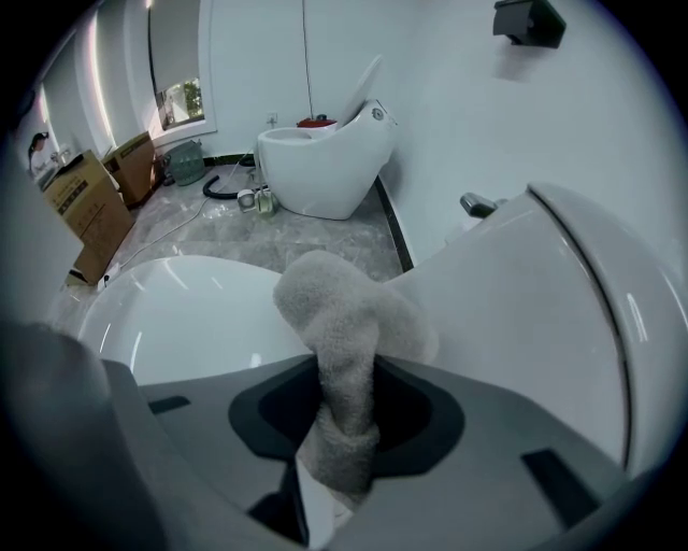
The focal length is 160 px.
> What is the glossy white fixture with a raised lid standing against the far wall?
A toilet
> So how far is the point at column 405, row 141 from the grey-beige terry cloth near column 349, row 324 in centimetres?
109.9
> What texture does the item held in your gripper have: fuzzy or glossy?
Fuzzy
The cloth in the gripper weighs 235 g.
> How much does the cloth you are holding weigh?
235 g
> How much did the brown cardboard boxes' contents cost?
I can't tell from the photo
